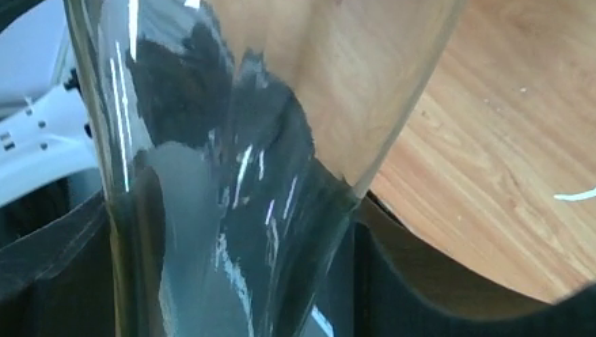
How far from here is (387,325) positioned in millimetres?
73

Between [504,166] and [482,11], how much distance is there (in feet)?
0.345

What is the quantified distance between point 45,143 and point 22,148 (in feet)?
0.059

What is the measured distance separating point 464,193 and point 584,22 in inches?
5.47

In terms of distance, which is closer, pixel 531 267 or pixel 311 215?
pixel 311 215

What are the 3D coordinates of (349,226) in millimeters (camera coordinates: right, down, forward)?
(9, 10, 110)

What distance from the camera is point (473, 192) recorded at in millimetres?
423

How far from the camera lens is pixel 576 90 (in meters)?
0.365

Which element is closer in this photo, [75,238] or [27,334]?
[27,334]

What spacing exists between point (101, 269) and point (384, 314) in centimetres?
5.2

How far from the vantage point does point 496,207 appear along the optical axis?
414 mm

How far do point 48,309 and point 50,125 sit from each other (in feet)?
1.368

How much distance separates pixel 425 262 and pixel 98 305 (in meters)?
0.055

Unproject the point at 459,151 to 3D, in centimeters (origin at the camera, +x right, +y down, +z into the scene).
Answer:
(11.4, -1.3, 42.4)

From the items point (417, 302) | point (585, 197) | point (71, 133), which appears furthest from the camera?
point (71, 133)

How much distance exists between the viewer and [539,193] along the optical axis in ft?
1.287

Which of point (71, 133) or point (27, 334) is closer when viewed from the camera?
point (27, 334)

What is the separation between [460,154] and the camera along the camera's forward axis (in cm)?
42.4

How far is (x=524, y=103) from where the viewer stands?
0.387 m

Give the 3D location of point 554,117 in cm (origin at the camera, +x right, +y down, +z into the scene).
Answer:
(16.1, -3.3, 37.7)

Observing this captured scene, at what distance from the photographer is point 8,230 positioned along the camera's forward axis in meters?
0.797

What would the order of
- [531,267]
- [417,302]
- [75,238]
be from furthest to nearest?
[531,267], [75,238], [417,302]

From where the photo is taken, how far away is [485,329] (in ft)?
0.150
